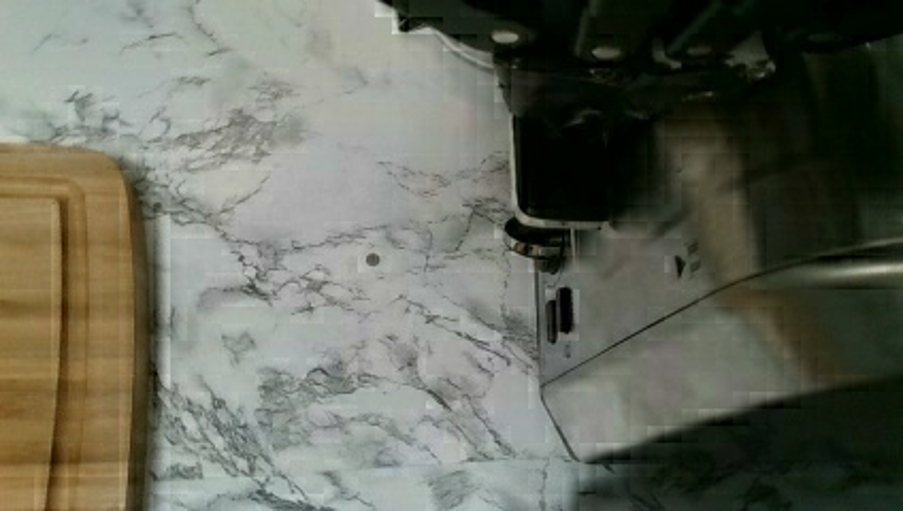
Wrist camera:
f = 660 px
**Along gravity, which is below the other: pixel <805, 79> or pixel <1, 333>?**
pixel <1, 333>

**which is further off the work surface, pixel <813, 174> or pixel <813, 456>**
pixel <813, 174>

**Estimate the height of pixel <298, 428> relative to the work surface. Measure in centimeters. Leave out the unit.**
0.0

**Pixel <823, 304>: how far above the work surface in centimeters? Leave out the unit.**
16.8

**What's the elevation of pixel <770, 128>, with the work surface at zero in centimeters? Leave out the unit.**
16.9

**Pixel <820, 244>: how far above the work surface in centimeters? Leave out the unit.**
17.2

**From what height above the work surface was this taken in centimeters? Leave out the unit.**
27.5

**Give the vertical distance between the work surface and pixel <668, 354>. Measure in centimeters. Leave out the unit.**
12.6

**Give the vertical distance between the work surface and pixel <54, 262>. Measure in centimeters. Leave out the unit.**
1.9

